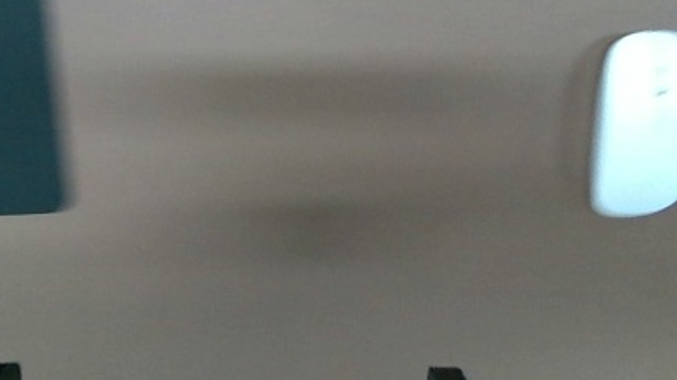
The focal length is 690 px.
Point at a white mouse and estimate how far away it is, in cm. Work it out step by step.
Location: (649, 122)
Opposite edges: (640, 214), (660, 30)
Span in the image = sqrt((660 - 640)**2 + (214 - 30)**2) = 185 px
True span ~ 11.2 cm
Depth = focal length * true span / span in the image = 690 * 11.2 / 185 = 41.8 cm
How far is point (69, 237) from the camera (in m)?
0.415
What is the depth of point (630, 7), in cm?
39.6
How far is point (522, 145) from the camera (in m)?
0.415
